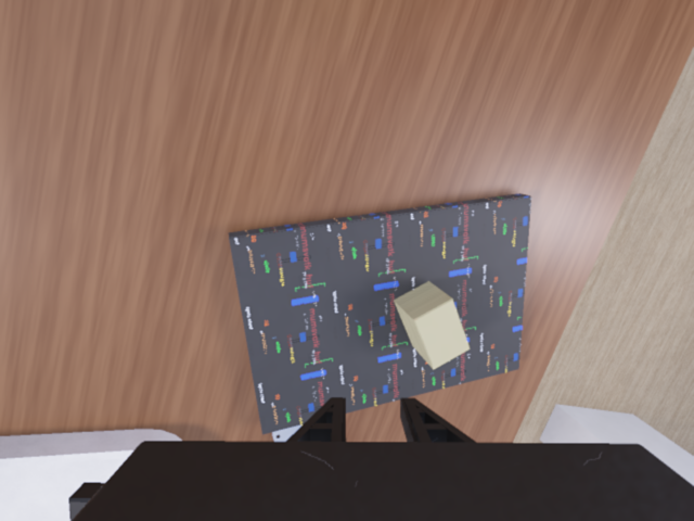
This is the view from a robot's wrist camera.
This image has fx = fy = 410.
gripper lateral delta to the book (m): 0.003 left
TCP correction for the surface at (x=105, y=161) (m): 0.160 left / 0.095 up
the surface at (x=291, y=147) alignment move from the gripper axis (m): 0.046 left / 0.109 up
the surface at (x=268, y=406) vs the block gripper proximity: block
